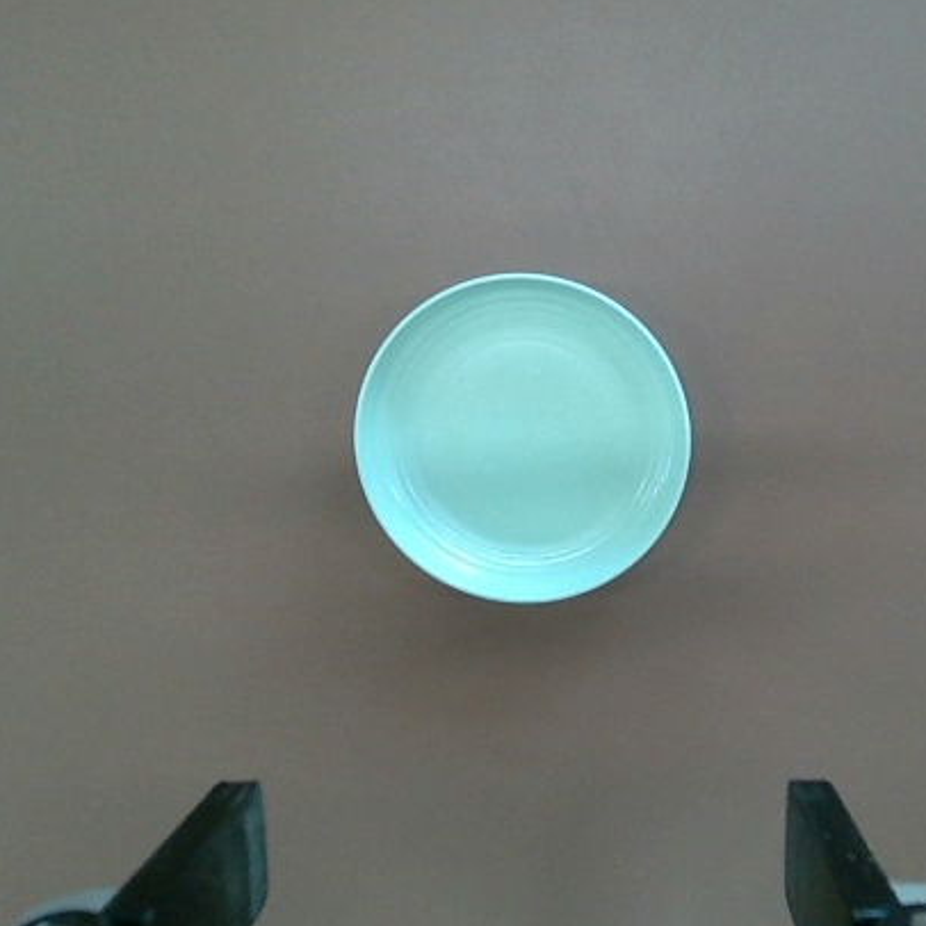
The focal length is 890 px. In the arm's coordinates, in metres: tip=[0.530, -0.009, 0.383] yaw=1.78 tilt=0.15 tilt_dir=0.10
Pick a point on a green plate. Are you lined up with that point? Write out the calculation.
Green plate: at (523, 411)
Where the gripper would land: (576, 417)
Offset right in the image: about -0.032 m
Offset up in the image: about 0.005 m
Image right, in the arm's axes = (cos(yaw), sin(yaw)) = (cos(1.78), sin(1.78)) = (-0.208, 0.978)
Image up, in the arm's axes = (-sin(yaw), cos(yaw)) = (-0.978, -0.208)
Move = offset right * image right + offset up * image up = -0.032 * (-0.208, 0.978) + 0.005 * (-0.978, -0.208) = (0.002, -0.032) m
Target = tip + move = (0.530, -0.009) + (0.002, -0.032) = (0.532, -0.041) m
Length of the move = sqrt(0.002^2 + (-0.032)^2) = 0.032 m
Lined up (within 0.02 m)? 0.032 >= 0.02, so no
